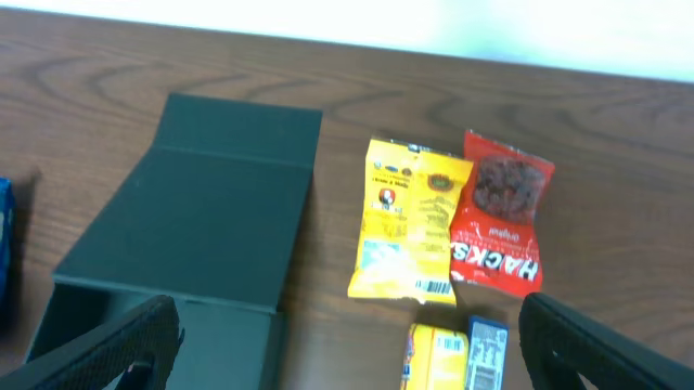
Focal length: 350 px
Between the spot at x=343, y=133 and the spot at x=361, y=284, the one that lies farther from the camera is the spot at x=343, y=133.
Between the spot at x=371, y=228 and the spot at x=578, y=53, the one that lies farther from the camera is the spot at x=578, y=53.
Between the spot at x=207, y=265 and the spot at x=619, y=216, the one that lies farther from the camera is the spot at x=619, y=216.
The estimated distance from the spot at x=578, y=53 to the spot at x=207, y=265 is 523 millimeters.
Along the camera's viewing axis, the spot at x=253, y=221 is 360 millimeters out.
